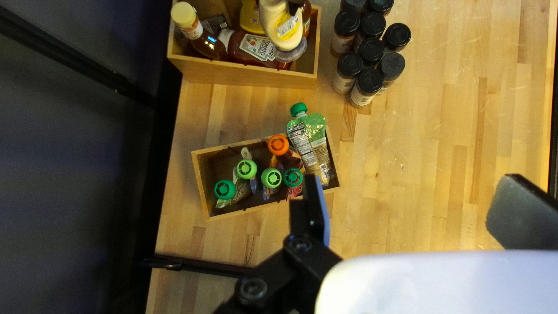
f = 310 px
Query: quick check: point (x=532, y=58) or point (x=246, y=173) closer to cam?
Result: point (x=246, y=173)
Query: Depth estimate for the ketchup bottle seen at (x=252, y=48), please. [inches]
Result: 24.0 inches
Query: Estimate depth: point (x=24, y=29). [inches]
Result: 18.3 inches
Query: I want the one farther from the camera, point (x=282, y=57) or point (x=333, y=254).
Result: point (x=282, y=57)
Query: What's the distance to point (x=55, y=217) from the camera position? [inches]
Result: 22.3 inches
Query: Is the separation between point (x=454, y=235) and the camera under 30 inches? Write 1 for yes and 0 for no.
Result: 1
